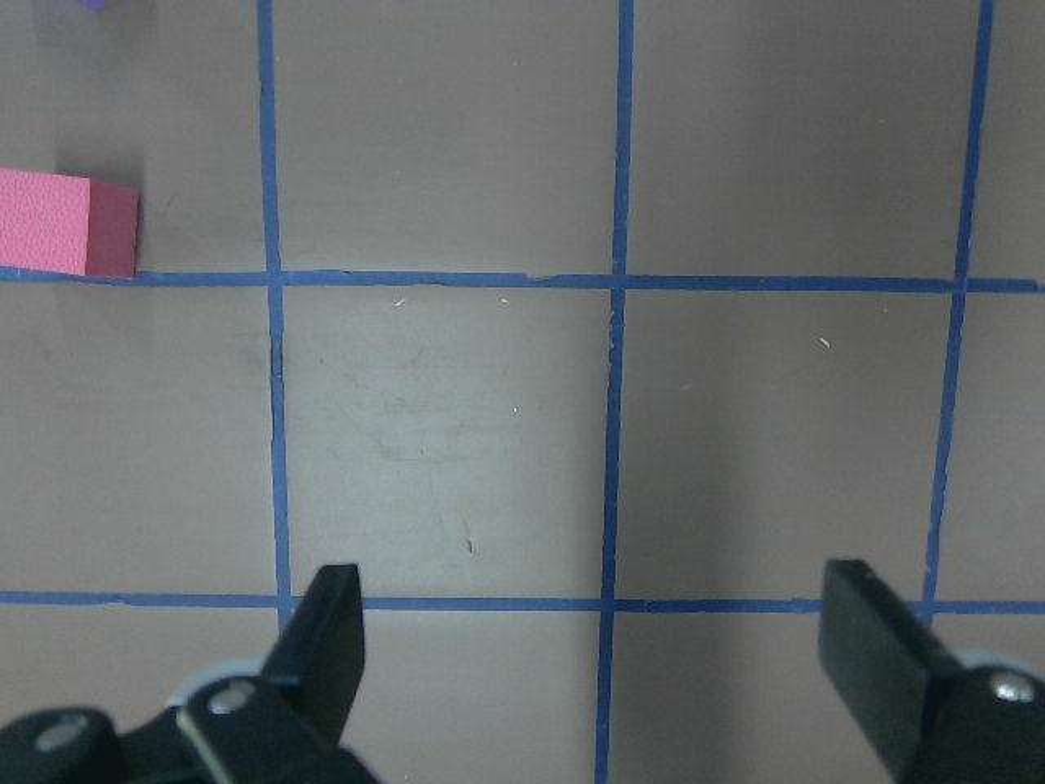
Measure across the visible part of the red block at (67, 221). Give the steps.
Physical size ≈ 5.9 cm
Edges: (62, 273), (72, 177)
Apparent size = √((72 - 62)² + (273 - 177)²) = 97 px
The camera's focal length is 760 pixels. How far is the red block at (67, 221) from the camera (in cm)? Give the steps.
Distance = focal length · physical size / apparent size = 760 · 5.9 / 97 = 46.2 cm
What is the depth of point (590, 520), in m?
0.559
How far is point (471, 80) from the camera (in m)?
0.512
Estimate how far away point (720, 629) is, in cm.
57.3
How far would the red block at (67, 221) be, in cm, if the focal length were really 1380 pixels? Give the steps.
Distance = focal length · physical size / apparent size = 1380 · 5.9 / 97 = 83.9 cm
